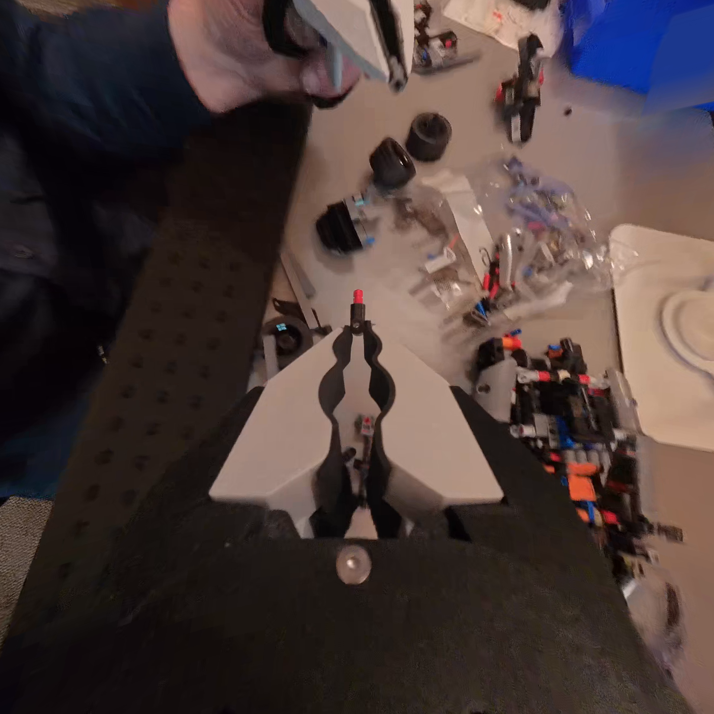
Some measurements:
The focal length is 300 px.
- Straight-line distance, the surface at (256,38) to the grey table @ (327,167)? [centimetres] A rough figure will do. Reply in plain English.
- A string stretched from the surface at (256,38) to the grey table @ (327,167) would measure 11 centimetres.
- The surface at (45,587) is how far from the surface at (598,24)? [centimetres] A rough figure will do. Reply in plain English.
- A straight line from the surface at (598,24) to the surface at (45,587) would be 69 centimetres long.
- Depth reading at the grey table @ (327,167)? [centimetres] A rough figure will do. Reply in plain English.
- The range from the camera to the grey table @ (327,167) is 30 centimetres.
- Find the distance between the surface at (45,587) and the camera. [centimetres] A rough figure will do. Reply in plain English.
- The picture puts the surface at (45,587) at a depth of 17 centimetres.
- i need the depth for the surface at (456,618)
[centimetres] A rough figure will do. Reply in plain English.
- In camera coordinates, the surface at (456,618) has a depth of 4 centimetres.
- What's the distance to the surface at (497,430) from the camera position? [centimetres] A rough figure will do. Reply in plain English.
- The depth at the surface at (497,430) is 8 centimetres.
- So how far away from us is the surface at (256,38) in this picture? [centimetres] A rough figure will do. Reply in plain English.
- The range from the camera to the surface at (256,38) is 20 centimetres.
